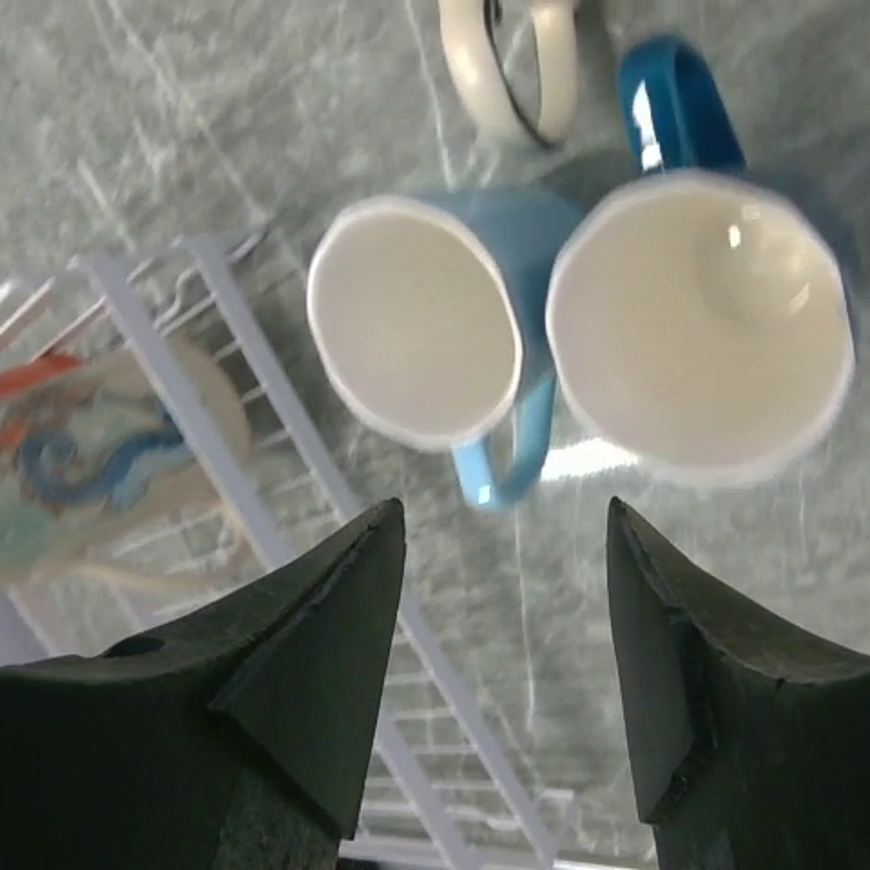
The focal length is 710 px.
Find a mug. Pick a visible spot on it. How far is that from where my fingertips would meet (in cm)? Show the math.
Where the fingertips would meet: pixel (502, 519), depth ~ 14.9 cm
Mug: pixel (700, 318), depth ~ 21.4 cm
Forward = object depth - fingertip depth = 21.4 - 14.9 = 6.5 cm
Right of the fingertips ~ 5.7 cm
Down from the fingertips ~ -5.2 cm
Straight-line distance = sqrt(forward**2 + right**2 + down**2) = sqrt(6.5**2 + 5.7**2 + (-5.2)**2) = 10.1 cm
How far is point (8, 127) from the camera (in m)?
0.45
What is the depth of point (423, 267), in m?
0.23
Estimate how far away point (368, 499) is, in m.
0.43
